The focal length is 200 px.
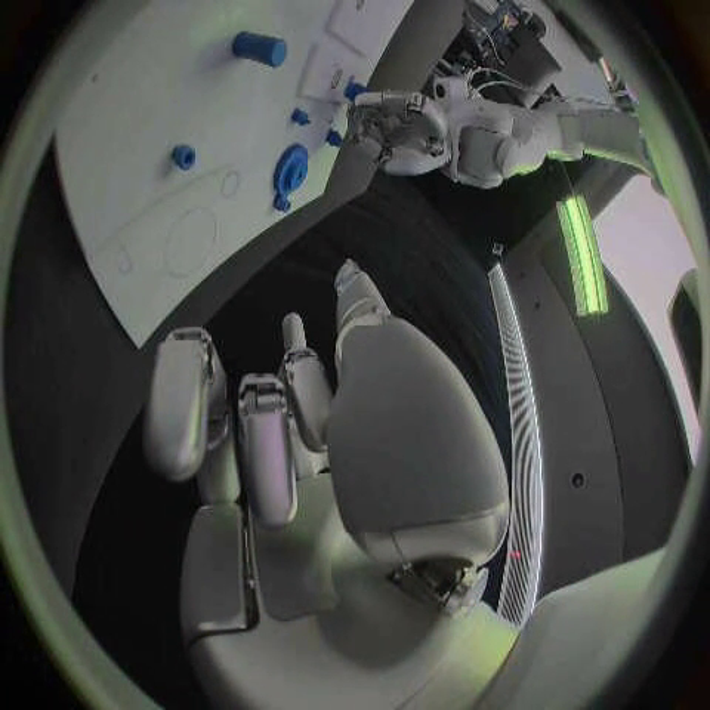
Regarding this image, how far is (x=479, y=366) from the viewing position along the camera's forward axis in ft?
3.887

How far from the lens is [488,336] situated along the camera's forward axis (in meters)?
1.436

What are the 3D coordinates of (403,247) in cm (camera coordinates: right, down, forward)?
(35.5, -56.2, 120.8)

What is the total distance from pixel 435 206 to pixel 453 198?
22.5cm

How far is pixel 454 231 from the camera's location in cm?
198.7

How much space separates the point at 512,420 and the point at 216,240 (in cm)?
176.3

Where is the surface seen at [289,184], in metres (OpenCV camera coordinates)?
(-0.081, -0.186, 0.227)

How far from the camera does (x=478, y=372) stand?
115.3 centimetres

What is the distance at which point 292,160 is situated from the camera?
0.665ft

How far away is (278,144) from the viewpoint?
0.178 meters

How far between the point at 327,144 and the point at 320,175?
0.197 feet

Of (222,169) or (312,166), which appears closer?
(222,169)

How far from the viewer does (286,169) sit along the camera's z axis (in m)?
0.207

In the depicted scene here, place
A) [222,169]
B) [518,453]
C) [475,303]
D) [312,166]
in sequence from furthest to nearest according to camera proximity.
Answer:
[475,303]
[518,453]
[312,166]
[222,169]

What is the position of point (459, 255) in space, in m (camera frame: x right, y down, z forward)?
(1.117, -0.808, 1.741)

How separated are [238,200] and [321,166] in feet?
0.633

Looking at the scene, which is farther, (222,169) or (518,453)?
(518,453)

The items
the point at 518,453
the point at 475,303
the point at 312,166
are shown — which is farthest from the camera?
the point at 475,303

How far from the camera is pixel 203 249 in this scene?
0.176m

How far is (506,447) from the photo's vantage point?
1075 millimetres

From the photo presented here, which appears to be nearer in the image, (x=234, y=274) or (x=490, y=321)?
(x=234, y=274)

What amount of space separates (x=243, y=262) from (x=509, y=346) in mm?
1987
